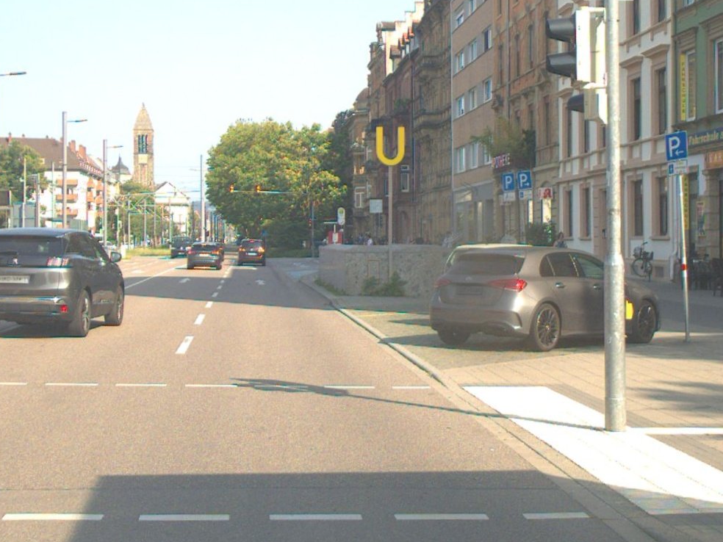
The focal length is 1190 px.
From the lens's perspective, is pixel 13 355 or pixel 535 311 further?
pixel 535 311

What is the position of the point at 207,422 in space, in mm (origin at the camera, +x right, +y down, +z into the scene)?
(-1263, 1186, 9753)

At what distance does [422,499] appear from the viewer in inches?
271

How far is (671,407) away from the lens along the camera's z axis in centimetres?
1098

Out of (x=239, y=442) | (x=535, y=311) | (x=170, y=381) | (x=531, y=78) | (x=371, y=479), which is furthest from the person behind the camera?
(x=531, y=78)

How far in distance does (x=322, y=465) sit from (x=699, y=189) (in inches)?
1221

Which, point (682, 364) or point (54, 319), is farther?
point (54, 319)

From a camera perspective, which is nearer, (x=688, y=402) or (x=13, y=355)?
(x=688, y=402)

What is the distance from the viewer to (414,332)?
2015 centimetres

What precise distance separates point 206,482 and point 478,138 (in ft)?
179

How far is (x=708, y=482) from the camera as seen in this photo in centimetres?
752

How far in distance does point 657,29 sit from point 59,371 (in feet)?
102

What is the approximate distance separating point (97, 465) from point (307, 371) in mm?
5997

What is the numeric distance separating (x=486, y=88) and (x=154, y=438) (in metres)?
62.0

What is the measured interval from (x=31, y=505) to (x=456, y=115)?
72.6 metres

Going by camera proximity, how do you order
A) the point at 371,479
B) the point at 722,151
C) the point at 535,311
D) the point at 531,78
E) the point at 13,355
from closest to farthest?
the point at 371,479 → the point at 13,355 → the point at 535,311 → the point at 722,151 → the point at 531,78

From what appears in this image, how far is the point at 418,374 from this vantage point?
13.6 m

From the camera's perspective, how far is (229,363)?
14.4 metres

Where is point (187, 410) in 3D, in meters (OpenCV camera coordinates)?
(-1.52, 1.16, 10.39)

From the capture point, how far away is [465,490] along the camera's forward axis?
721 cm

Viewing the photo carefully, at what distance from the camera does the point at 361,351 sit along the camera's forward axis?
16540 millimetres

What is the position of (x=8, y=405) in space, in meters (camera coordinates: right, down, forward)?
(-3.14, 1.14, 10.56)

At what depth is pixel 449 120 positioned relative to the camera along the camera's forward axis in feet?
259
